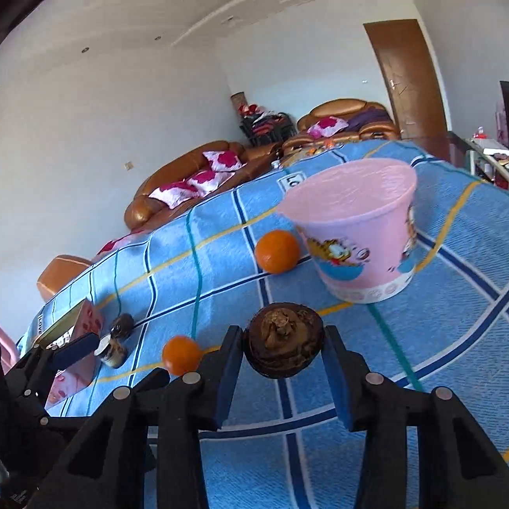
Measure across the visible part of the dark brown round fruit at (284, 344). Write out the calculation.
Real span ≈ 3.7 cm
Edge pixels: (284, 302), (284, 378)
Span in the image = 378 − 302 = 76 px
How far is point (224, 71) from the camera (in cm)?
315.0
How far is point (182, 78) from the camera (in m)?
2.543
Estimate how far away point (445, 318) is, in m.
0.133
